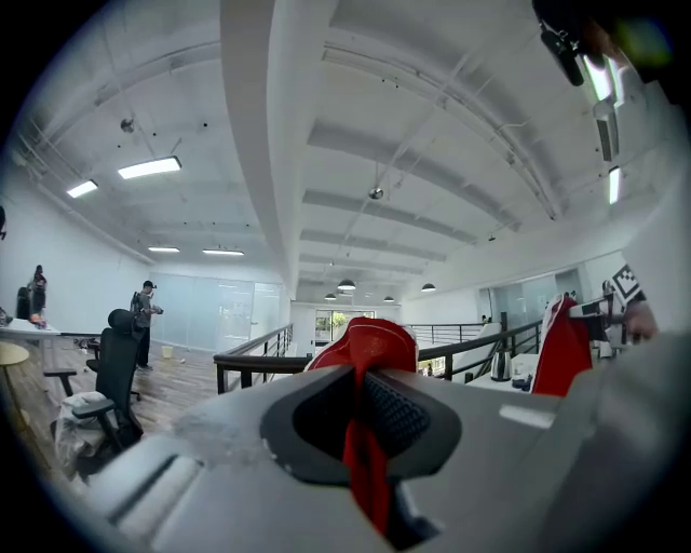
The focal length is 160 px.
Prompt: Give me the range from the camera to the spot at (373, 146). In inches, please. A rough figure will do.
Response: 79 inches

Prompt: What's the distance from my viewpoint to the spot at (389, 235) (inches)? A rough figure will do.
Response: 188 inches

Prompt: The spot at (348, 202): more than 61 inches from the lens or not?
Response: Yes

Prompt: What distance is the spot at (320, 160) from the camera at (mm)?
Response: 2319 millimetres

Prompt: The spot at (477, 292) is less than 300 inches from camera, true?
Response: Yes

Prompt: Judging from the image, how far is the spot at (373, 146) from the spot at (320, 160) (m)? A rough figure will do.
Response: 0.90 metres

